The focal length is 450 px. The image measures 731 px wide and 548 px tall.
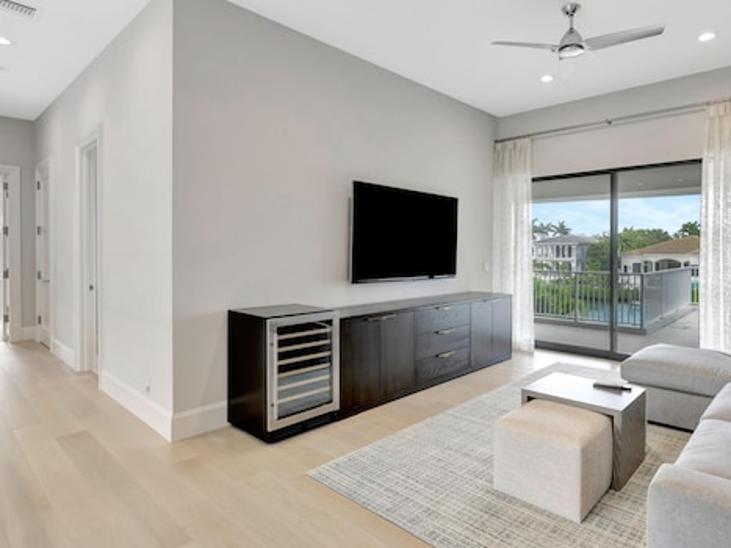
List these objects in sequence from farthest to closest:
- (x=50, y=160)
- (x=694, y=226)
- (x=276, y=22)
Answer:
(x=50, y=160) > (x=694, y=226) > (x=276, y=22)

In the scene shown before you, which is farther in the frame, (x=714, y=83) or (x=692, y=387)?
(x=714, y=83)

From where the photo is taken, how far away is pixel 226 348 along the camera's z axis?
3.46 m

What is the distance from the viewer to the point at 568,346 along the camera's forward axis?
5.51m

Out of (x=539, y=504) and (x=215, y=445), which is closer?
(x=539, y=504)

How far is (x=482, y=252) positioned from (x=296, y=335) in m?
3.40

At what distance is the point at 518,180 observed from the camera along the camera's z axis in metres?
5.70

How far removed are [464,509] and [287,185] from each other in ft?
8.74

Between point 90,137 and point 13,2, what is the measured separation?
123cm

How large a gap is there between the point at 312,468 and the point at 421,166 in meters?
3.34

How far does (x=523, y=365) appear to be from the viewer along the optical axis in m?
4.98

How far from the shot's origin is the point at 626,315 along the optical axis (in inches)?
202

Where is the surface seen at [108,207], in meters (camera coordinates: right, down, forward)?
(-2.15, -0.57, 4.09)

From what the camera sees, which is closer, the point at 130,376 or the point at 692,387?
the point at 692,387

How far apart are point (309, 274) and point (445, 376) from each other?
5.47 feet

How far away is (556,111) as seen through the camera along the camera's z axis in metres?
5.37

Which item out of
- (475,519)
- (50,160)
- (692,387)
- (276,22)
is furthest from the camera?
(50,160)

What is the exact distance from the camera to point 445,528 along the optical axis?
2.12 meters

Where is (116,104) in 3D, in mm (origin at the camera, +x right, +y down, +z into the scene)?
(-2043, -1417, 3969)

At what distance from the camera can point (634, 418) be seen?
8.07 ft

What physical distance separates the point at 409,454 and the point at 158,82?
3.04 metres

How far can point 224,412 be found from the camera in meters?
3.47

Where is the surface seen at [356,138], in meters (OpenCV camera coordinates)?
(-0.07, -1.28, 4.26)
